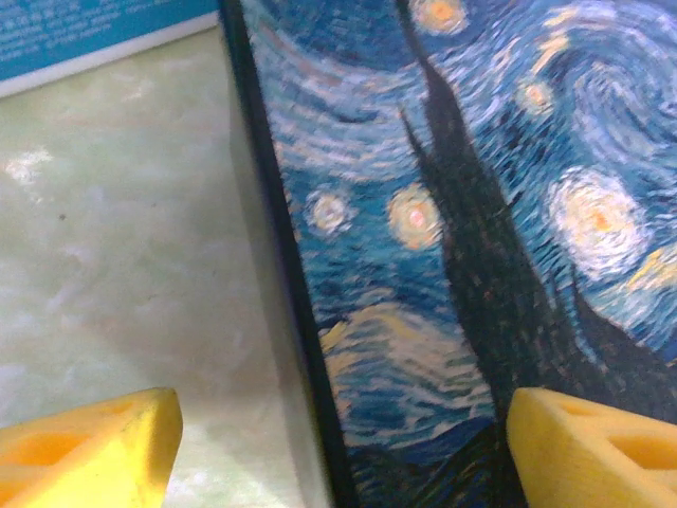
**Between pixel (416, 204) and pixel (260, 398), how much farther out is the latter? Answer in millimeters. Reply in plain English.**
It's 63 mm deeper.

**Estimate how far from the lens pixel (640, 33) is. Answer in millimeters. Reply in plain English.**
Depth: 130 mm.

**How far away does pixel (60, 210) sit from the point where this was shot? Answer in millimeters. Reply in plain English.**
I'd say 159 mm.

**In the actual world, pixel (416, 204) is how far from pixel (559, 92)? Answer in millimeters. Reply in plain English.**
Estimated: 59 mm.

**Does the gap between the lens and pixel (559, 92) exceed 90 mm?**
yes

